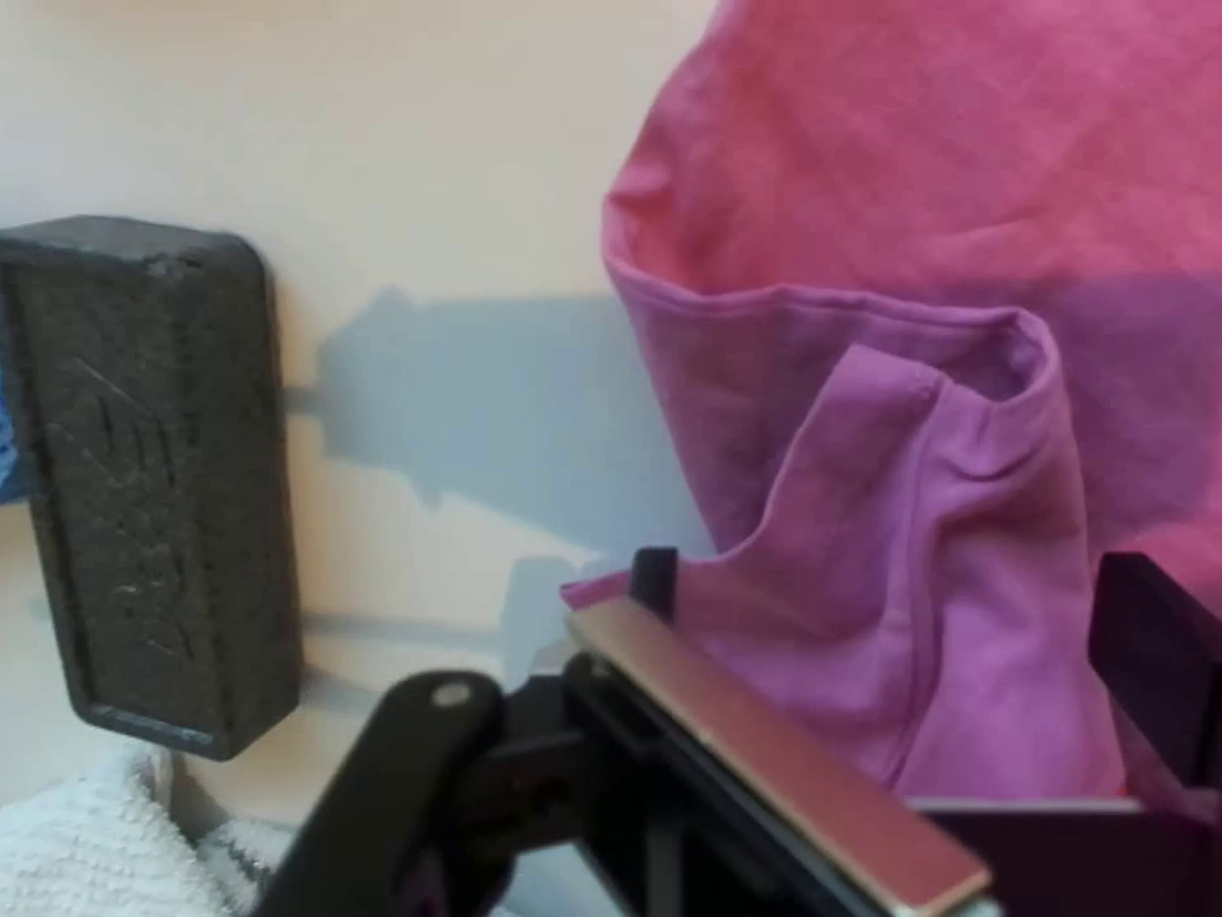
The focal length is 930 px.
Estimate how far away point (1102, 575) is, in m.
0.161
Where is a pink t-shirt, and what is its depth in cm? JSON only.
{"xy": [1004, 510], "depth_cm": 16.6}
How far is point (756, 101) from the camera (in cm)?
16.6
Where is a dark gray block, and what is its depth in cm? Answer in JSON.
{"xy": [152, 484], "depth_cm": 20.6}
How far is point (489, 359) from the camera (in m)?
0.205
